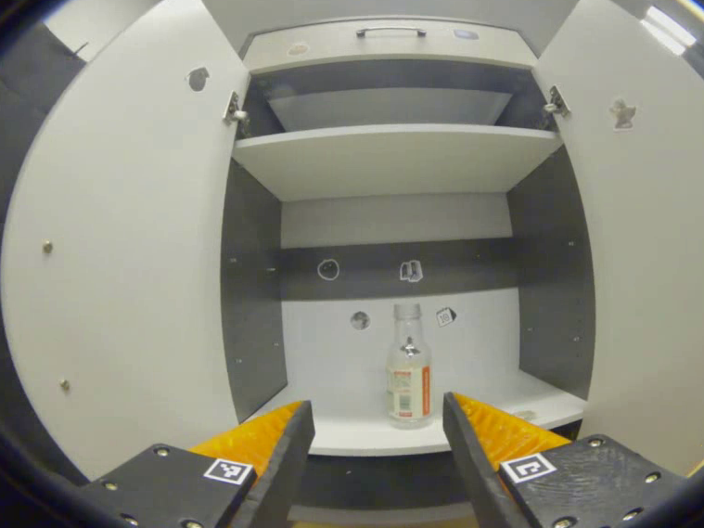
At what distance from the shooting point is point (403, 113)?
0.52 meters

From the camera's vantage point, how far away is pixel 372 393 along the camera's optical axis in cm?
56.0

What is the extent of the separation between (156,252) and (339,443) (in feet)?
1.11

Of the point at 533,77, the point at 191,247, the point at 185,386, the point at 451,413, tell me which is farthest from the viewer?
the point at 533,77

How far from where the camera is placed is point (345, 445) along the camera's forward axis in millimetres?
321

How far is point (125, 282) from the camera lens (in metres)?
0.19

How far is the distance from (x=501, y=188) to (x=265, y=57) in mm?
552

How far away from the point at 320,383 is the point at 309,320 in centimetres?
15.9

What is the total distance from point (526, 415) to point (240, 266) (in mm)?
502

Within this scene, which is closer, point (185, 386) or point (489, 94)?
point (185, 386)

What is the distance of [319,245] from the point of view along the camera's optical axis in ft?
2.00

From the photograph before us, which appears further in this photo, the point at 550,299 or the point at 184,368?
the point at 550,299

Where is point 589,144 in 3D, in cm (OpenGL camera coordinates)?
(30.2, 17.2, -25.9)

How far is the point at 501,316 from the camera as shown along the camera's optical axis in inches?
22.20

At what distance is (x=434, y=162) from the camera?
0.45 metres

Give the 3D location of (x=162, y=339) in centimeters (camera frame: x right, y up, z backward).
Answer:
(-17.4, -7.9, -22.3)

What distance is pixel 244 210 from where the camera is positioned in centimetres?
44.9
